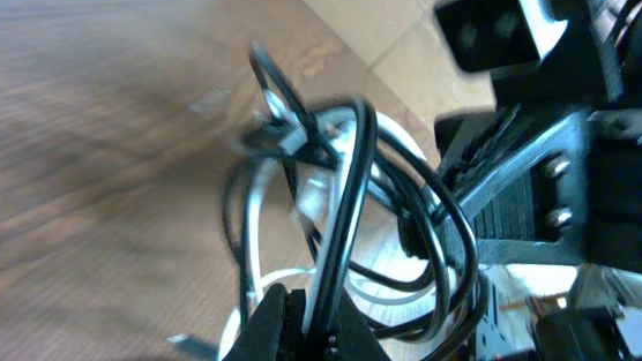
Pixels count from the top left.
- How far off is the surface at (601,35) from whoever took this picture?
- The depth of the surface at (601,35) is 15 cm.
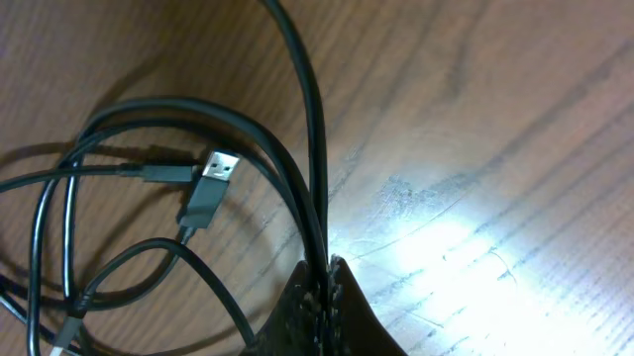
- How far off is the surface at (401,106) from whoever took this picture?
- The depth of the surface at (401,106) is 14 cm.
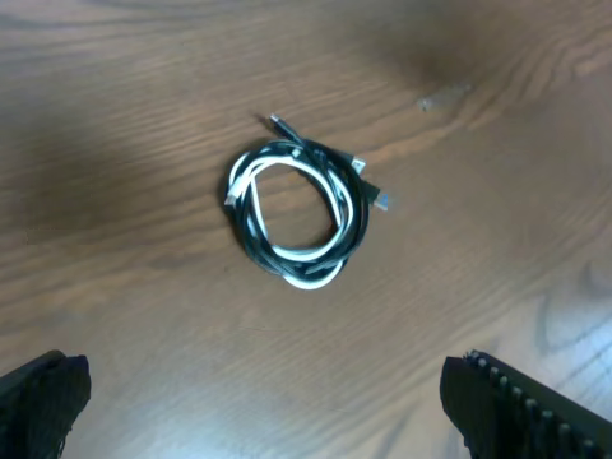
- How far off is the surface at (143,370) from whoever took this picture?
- The depth of the surface at (143,370) is 26 cm.
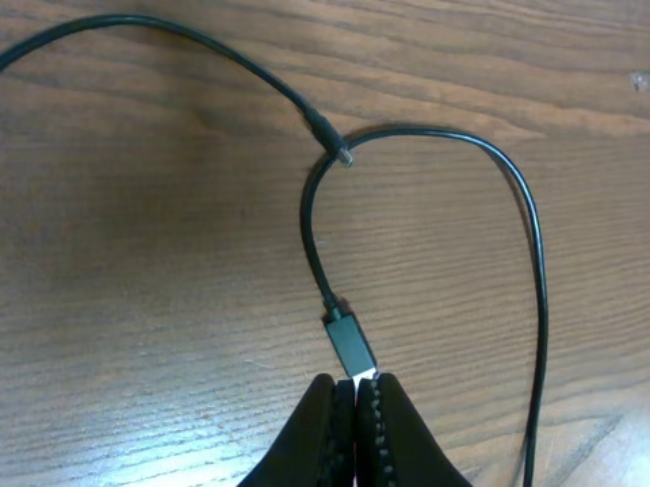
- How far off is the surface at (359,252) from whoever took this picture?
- The depth of the surface at (359,252) is 22 cm.
